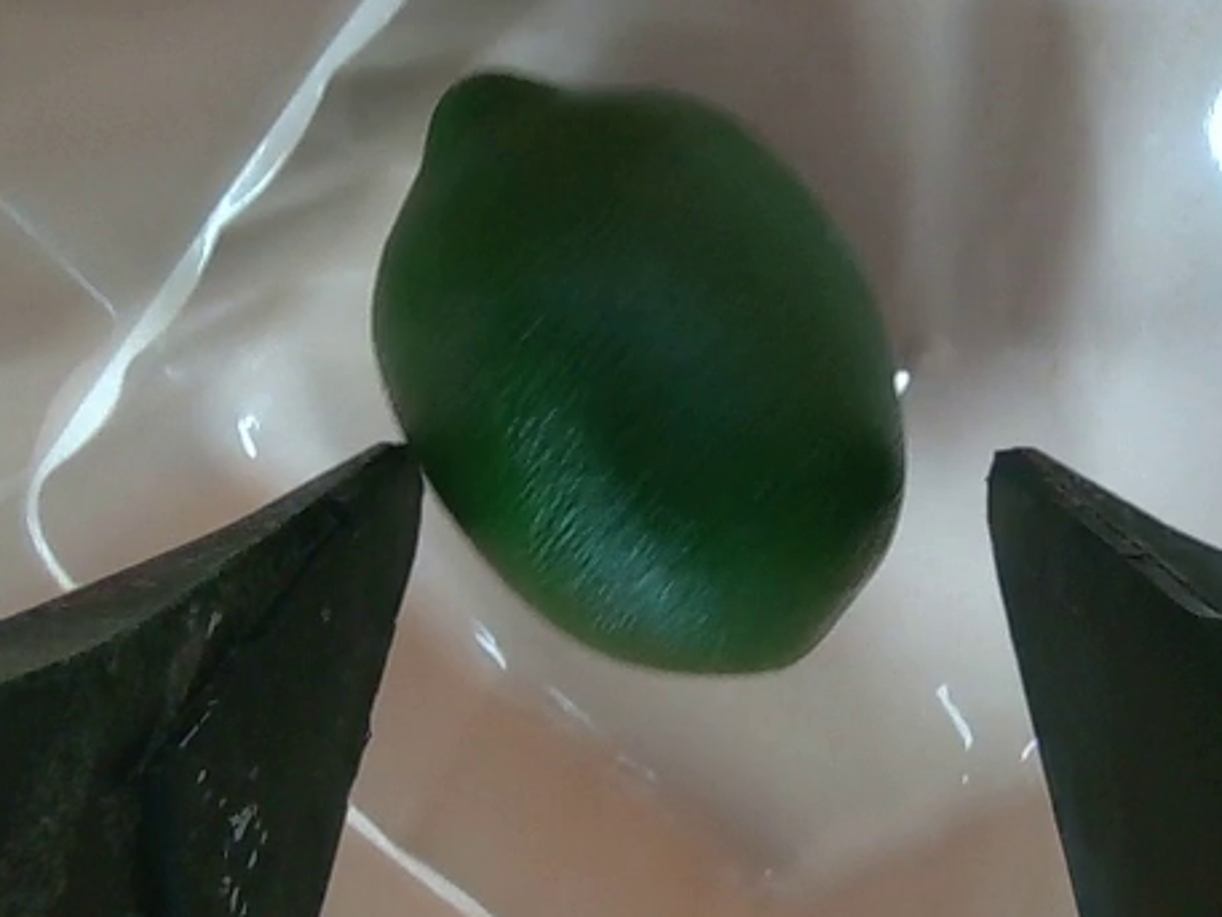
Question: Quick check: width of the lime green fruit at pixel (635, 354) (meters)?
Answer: 0.07 m.

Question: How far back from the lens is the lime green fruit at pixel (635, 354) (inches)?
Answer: 5 in.

